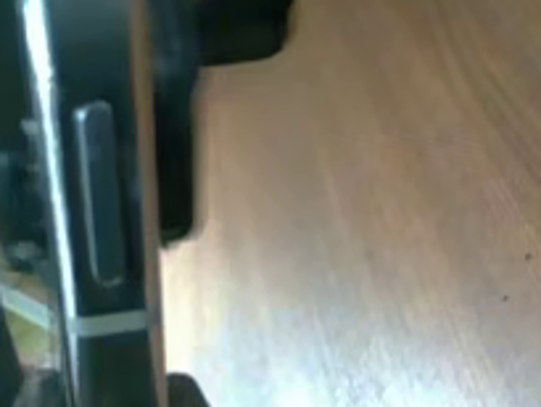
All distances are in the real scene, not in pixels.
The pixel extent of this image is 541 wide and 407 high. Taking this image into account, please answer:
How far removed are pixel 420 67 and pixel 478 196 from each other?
0.420 feet

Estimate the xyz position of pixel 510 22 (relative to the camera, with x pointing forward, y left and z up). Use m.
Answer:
(0.481, -0.128, 0.099)

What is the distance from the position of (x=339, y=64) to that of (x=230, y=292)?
181 millimetres

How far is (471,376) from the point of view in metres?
0.379

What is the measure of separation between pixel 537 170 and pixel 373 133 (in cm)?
14.6

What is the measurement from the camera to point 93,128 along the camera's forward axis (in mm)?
62

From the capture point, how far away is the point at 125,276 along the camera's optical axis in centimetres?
6.9

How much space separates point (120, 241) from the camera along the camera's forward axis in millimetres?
67

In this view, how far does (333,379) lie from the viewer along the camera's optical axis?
0.449 metres

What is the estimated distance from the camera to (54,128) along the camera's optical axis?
0.202 ft

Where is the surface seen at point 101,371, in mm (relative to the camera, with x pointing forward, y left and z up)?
(71, 14, -14)

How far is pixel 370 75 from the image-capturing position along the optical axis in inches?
22.75

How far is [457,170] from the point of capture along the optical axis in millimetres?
456

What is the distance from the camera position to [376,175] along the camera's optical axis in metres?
0.514

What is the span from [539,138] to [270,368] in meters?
0.192

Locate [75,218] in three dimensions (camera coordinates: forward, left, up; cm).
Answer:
(6.5, 1.5, -0.1)
